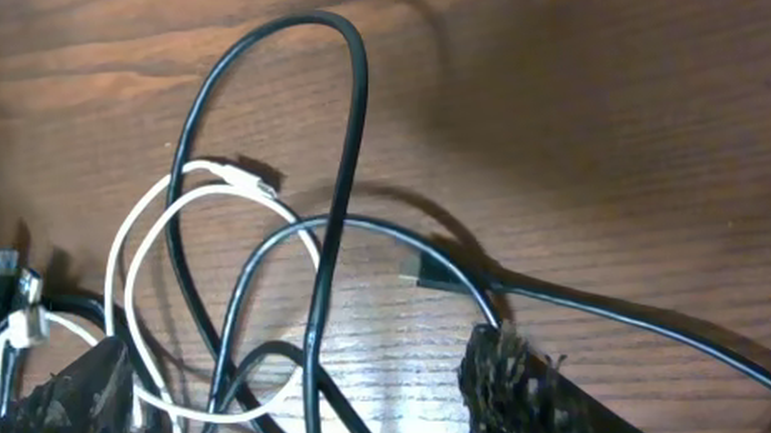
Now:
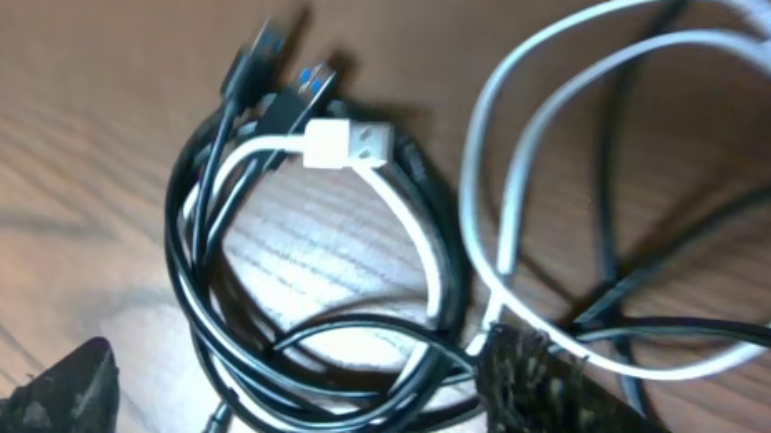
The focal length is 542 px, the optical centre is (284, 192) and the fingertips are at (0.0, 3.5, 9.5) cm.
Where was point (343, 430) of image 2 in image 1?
out of view
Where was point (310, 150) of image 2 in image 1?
[13, 338]
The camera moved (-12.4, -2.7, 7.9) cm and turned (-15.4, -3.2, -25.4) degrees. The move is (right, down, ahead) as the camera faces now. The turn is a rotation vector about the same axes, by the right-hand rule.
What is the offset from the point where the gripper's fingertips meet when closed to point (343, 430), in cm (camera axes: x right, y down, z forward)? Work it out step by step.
Same point in image 1: out of view, so can't triangulate
Depth by eye ≈ 17.6 cm
Right of the camera = (x − centre x) × depth ÷ focal length = (343 − 284) × 17.6 ÷ 542 = 1.9 cm
Down from the camera = (y − centre y) × depth ÷ focal length = (430 − 192) × 17.6 ÷ 542 = 7.7 cm
Offset = (right, down, depth) − fingertips = (1.9, 7.7, 17.6) − (0.0, 3.5, 9.5) = (1.9, 4.2, 8.1) cm
Between the fingers? no
